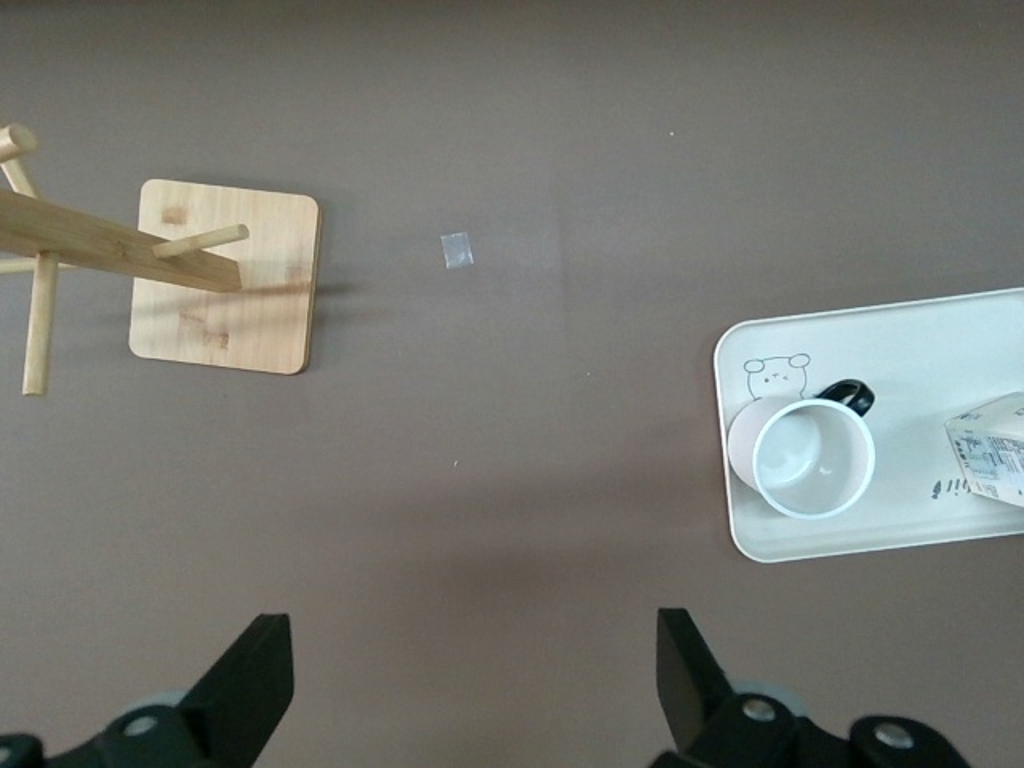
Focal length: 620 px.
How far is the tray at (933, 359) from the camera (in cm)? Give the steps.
Physical size ≈ 22.2 cm
Opposite edges: (864, 308), (892, 548)
Size in pixels = √((892 − 864)² + (548 − 308)²) = 242 px
Distance = focal length × physical size / size in pixels = 620 × 22.2 / 242 = 56.9 cm
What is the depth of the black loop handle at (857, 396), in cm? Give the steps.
Physical size ≈ 3.8 cm
Opposite edges: (831, 385), (872, 403)
Size in pixels = √((872 − 831)² + (403 − 385)²) = 45 px
Distance = focal length × physical size / size in pixels = 620 × 3.8 / 45 = 52.4 cm
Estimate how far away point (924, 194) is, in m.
0.55
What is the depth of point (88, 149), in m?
0.56
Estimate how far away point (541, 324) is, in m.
0.56
